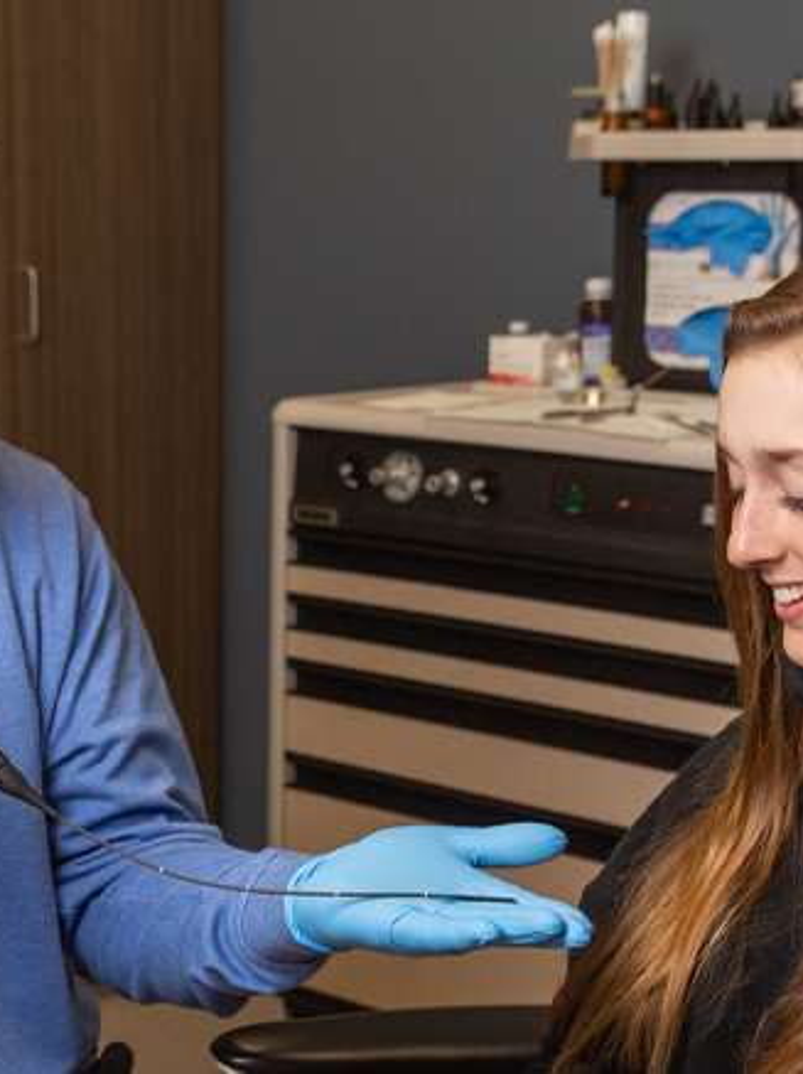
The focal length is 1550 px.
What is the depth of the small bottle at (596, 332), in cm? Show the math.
Endpoints: (596, 277), (596, 385)
Actual size ≈ 16.4 cm
Size in pixels = 385 - 277 = 108 px
Depth = focal length × actual size / size in pixels = 1550 × 16.4 / 108 = 235.4 cm
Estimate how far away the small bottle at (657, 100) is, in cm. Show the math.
Endpoints: (657, 72), (657, 128)
Actual size ≈ 8.1 cm
Size in pixels = 128 - 72 = 56 px
Depth = focal length × actual size / size in pixels = 1550 × 8.1 / 56 = 224.2 cm
